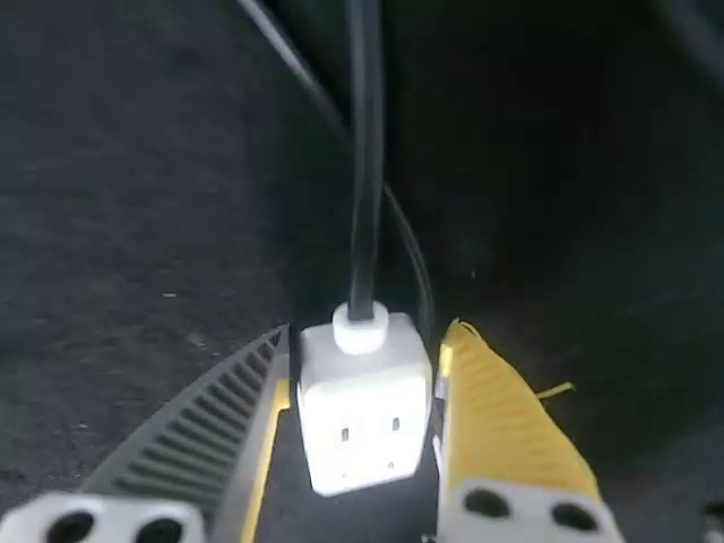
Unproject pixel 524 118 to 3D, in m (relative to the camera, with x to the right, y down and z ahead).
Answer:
(0.030, -0.025, 0.088)

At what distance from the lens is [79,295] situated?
0.108m

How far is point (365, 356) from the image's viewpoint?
11.1cm

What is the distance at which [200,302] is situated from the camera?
112mm

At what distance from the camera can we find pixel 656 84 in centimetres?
8.4

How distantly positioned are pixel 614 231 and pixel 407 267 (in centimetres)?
4.3

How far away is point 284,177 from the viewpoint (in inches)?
3.58

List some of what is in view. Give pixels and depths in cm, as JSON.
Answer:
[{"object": "white outlet socket", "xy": [364, 410], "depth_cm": 11.1}]

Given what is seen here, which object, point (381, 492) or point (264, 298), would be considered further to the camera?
point (381, 492)

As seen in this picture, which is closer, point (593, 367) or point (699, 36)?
point (699, 36)

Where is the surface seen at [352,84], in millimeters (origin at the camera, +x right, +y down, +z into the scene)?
(1, -29, 82)

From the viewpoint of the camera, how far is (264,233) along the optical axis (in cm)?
10.0

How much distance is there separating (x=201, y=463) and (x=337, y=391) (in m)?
0.032

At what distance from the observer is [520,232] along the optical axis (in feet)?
0.347

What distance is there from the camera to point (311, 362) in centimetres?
11.0

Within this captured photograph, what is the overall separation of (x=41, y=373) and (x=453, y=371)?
99 mm

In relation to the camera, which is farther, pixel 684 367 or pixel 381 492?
pixel 381 492
